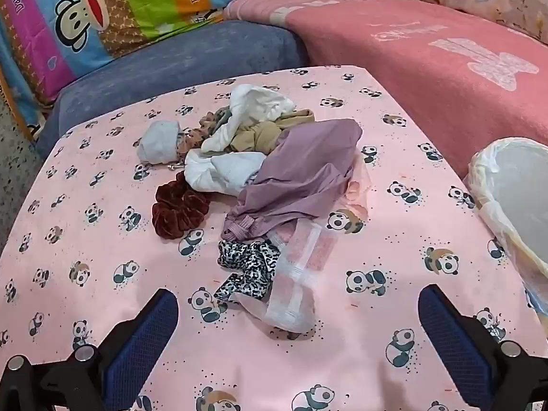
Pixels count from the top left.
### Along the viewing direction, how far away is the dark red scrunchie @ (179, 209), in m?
0.281 m

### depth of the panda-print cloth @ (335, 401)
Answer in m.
0.177 m

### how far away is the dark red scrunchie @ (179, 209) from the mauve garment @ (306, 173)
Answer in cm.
13.7 cm

